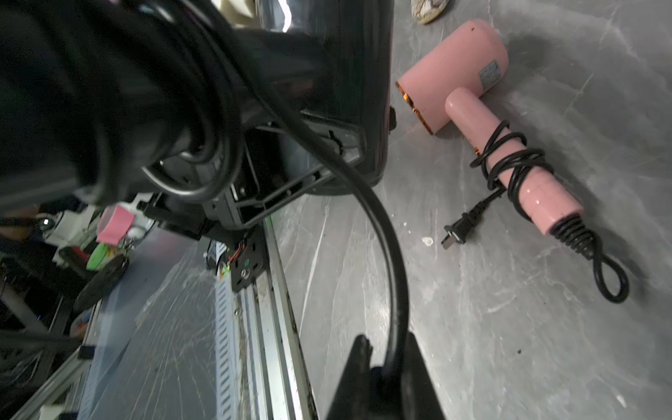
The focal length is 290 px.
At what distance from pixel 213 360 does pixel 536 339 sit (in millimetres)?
417

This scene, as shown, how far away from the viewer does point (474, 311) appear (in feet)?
0.807

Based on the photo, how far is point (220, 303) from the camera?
0.503m

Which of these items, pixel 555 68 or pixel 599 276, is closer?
pixel 599 276

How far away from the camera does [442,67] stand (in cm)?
28.8

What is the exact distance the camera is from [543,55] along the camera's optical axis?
290 mm

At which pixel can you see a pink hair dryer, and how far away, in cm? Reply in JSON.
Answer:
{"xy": [463, 73], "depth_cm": 28.2}

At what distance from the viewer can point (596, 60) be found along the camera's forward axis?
24.9 cm

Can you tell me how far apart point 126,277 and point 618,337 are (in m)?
0.951

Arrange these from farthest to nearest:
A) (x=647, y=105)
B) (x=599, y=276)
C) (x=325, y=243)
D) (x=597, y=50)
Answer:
(x=325, y=243) > (x=597, y=50) > (x=647, y=105) > (x=599, y=276)

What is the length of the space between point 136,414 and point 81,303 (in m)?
0.460

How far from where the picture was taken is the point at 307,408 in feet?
1.065

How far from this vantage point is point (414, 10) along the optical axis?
439 millimetres

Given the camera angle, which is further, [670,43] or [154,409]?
[154,409]

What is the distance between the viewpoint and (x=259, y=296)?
0.449 meters

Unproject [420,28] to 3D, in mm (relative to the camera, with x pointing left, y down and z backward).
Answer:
(-146, -293, -460)

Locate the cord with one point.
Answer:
(379, 221)

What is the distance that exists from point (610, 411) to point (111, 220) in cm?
98.4

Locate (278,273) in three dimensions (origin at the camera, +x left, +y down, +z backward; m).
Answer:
(0.079, 0.084, -0.445)
